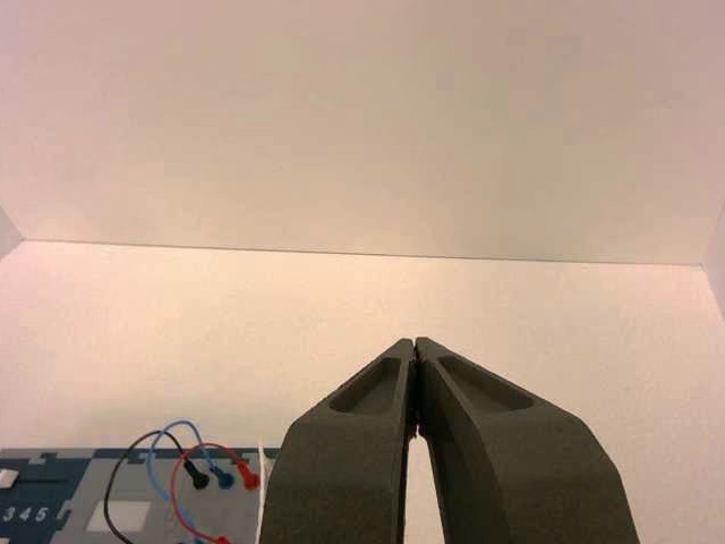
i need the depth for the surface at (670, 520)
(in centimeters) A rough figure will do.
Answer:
42 centimeters
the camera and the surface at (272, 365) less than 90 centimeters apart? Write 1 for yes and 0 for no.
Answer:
1
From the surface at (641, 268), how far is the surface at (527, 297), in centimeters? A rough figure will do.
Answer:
17 centimeters
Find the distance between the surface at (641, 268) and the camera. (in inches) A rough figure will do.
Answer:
26 inches
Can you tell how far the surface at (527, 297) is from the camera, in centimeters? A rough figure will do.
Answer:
64 centimeters
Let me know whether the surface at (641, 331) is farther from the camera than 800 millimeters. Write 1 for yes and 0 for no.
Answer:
0
